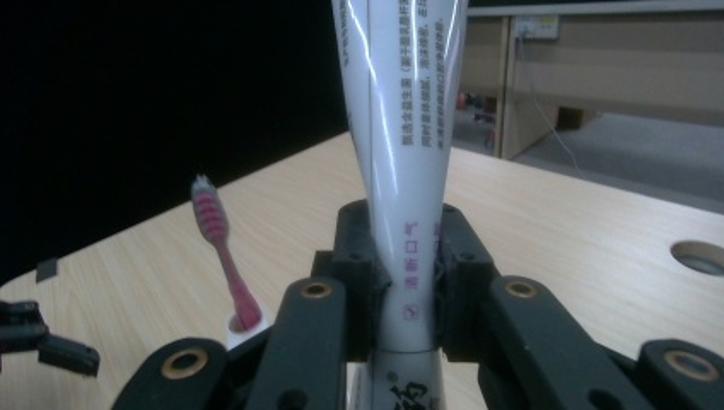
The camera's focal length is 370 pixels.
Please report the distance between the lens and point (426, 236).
8.4 centimeters.
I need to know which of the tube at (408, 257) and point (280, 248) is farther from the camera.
Point (280, 248).
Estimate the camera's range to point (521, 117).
165.5 centimeters.
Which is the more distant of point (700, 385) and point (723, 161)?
Point (723, 161).
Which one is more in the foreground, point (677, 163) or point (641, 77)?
Point (641, 77).
